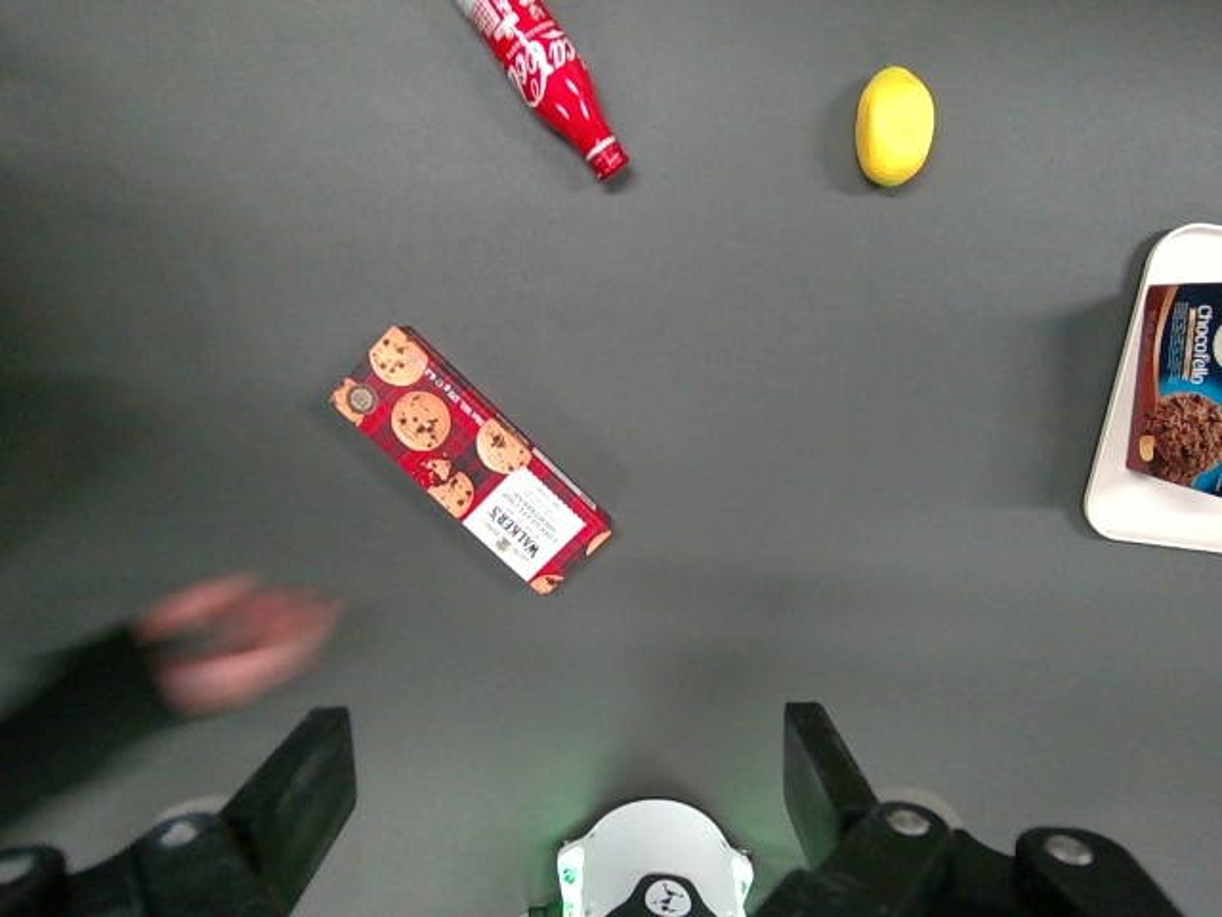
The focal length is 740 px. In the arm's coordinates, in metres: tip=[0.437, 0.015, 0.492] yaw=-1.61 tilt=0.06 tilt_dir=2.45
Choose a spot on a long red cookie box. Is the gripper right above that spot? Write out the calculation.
Long red cookie box: at (468, 459)
Spot straight below the gripper: (617, 415)
Error right in the image: about -0.114 m
Error up in the image: about -0.027 m
Image right, in the arm's axes = (cos(yaw), sin(yaw)) = (cos(-1.61), sin(-1.61)) = (-0.039, -0.999)
Image up, in the arm's axes = (-sin(yaw), cos(yaw)) = (0.999, -0.039)
Move = error right * image right + error up * image up = -0.114 * (-0.039, -0.999) + (-0.027) * (0.999, -0.039) = (-0.023, 0.115) m
Goal = tip + move = (0.437, 0.015) + (-0.023, 0.115) = (0.414, 0.130) m
Distance to move = sqrt((-0.023)^2 + 0.115^2) = 0.117 m
Lined up (within 0.02 m)? 0.117 >= 0.02, so no
